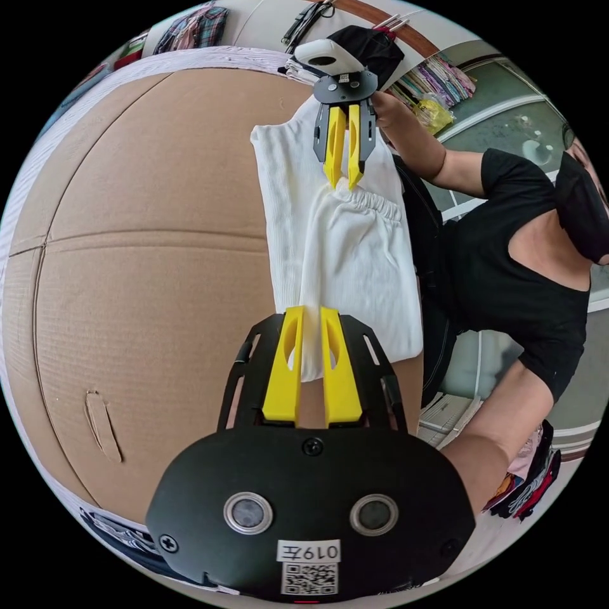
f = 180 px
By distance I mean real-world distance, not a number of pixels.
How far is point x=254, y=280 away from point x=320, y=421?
Just about 25.7 centimeters.
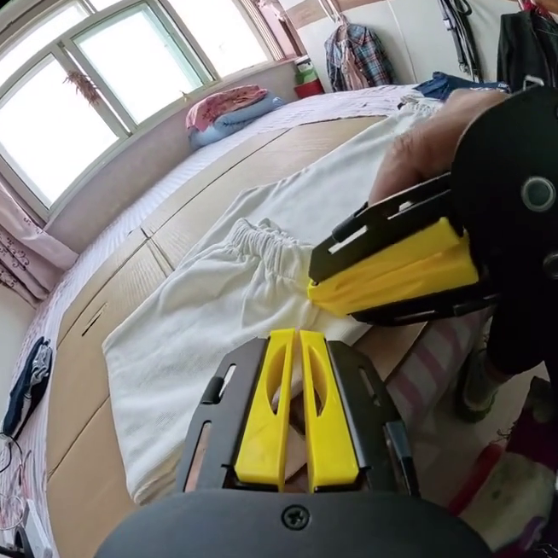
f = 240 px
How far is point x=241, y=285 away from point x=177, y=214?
Just about 64.2 centimeters.
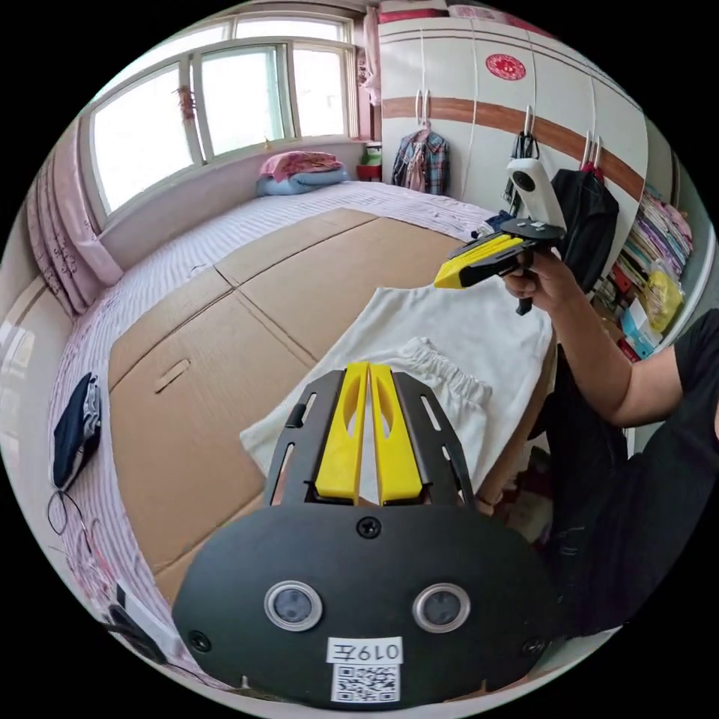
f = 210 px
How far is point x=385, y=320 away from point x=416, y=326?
Just about 7.2 centimeters.
